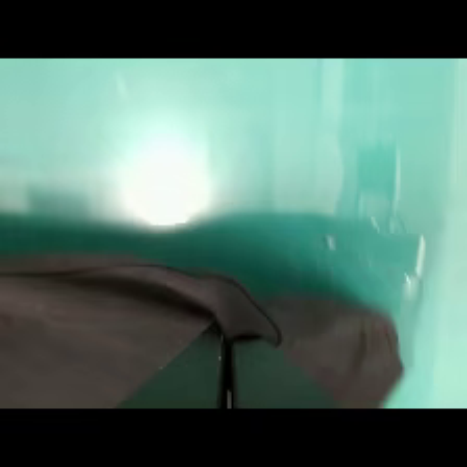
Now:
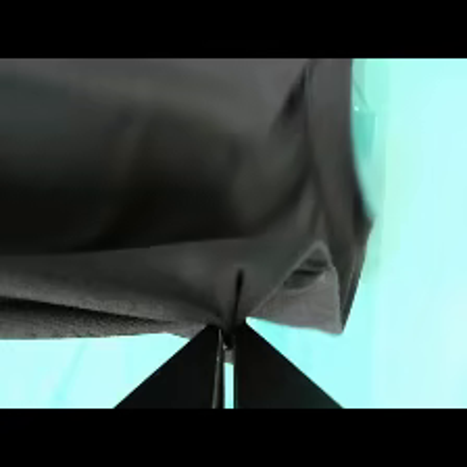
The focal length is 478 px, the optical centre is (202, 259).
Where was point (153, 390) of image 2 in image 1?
on the gripper
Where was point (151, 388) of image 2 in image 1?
on the gripper
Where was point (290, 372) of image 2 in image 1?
on the gripper
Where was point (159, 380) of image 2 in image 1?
on the gripper
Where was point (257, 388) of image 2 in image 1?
on the gripper
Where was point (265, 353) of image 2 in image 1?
on the gripper
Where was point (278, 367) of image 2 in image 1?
on the gripper
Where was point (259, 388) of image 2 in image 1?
on the gripper
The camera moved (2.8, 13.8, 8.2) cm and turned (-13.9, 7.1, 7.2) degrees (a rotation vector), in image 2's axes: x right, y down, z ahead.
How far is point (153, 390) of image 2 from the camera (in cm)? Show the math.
Same point in image 1: it moves with the camera, so can't triangulate
Depth ~ 11.2 cm
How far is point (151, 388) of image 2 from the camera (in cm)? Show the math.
Same point in image 1: it moves with the camera, so can't triangulate
Depth ~ 11.2 cm
